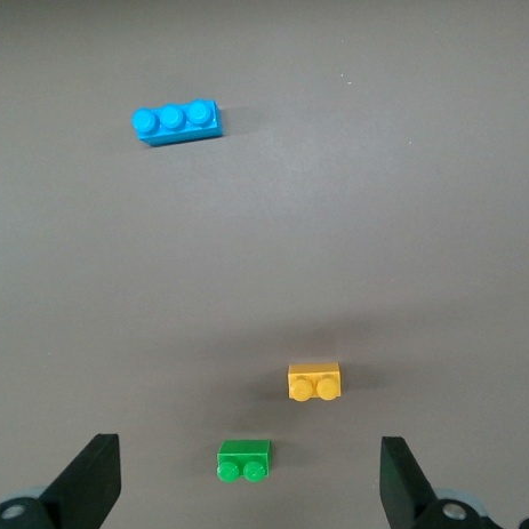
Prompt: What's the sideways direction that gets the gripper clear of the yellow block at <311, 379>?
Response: Left

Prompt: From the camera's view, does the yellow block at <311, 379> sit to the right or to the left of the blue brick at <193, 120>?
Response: Right

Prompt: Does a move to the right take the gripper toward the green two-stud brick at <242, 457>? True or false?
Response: False

